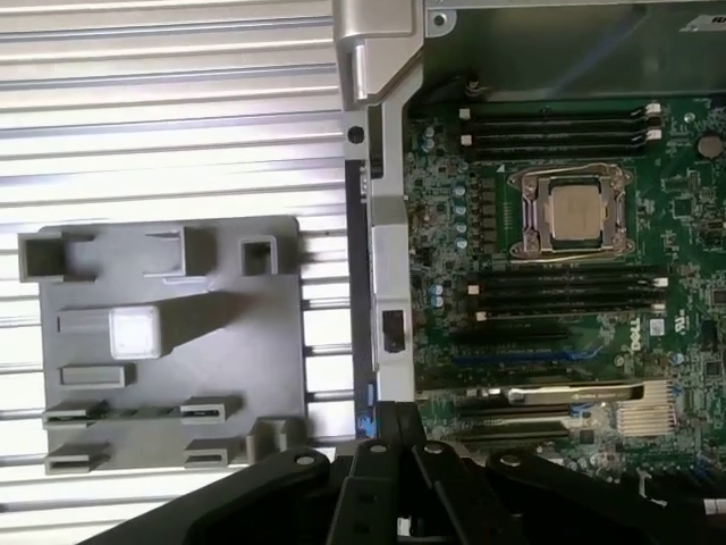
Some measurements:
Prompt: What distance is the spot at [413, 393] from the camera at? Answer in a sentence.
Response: The distance between the camera and the spot at [413, 393] comes out to 8.3 inches.

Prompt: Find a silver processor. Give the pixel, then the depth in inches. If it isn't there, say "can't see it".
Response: [573, 217], 13.8 inches

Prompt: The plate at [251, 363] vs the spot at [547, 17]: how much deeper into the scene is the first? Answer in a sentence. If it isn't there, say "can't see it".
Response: The depth of the plate at [251, 363] exceeds that of the spot at [547, 17] by 5.9 inches.

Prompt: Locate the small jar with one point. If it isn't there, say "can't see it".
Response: can't see it

